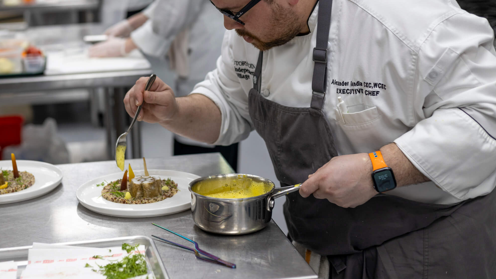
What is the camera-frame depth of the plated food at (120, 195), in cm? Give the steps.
Opposite edges: (101, 193), (177, 190)
Physical size across the view ≈ 17.8 cm
Size in pixels = √((177 − 101)² + (193 − 190)²) = 76 px
Focal length ≈ 570 px
Depth = focal length × physical size / size in pixels = 570 × 17.8 / 76 = 133.5 cm
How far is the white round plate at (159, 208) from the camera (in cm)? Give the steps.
Opposite edges: (76, 197), (188, 190)
Physical size across the view ≈ 24.7 cm
Size in pixels = √((188 − 76)² + (197 − 190)²) = 112 px
Depth = focal length × physical size / size in pixels = 570 × 24.7 / 112 = 125.7 cm
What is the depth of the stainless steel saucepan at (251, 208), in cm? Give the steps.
Opposite edges: (188, 185), (301, 185)
Physical size across the view ≈ 22.0 cm
Size in pixels = 301 − 188 = 113 px
Depth = focal length × physical size / size in pixels = 570 × 22.0 / 113 = 111.0 cm
